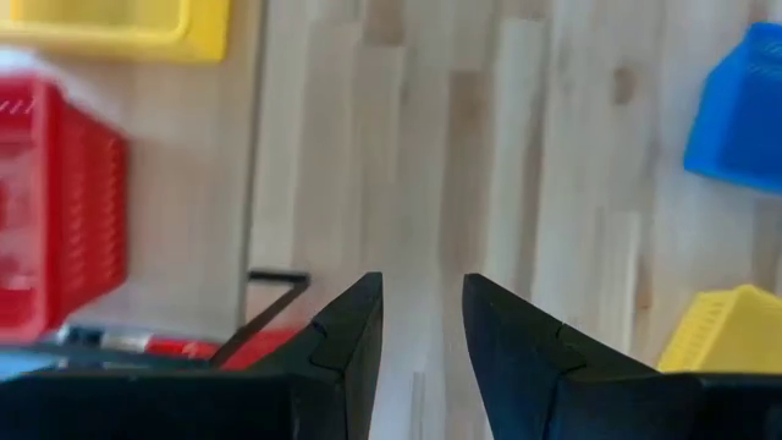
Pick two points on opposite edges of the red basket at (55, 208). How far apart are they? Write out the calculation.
Real span: about 9.9 cm
Edges: (64, 95), (64, 320)
Apparent span = 320 - 95 = 225 px
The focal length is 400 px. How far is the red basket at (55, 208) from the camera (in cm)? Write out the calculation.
Depth = focal length * real span / apparent span = 400 * 9.9 / 225 = 17.6 cm
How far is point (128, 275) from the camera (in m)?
0.23
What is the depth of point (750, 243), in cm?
34.4
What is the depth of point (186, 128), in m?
0.23
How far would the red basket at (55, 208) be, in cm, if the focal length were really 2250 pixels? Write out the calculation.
Depth = focal length * real span / apparent span = 2250 * 9.9 / 225 = 99.0 cm
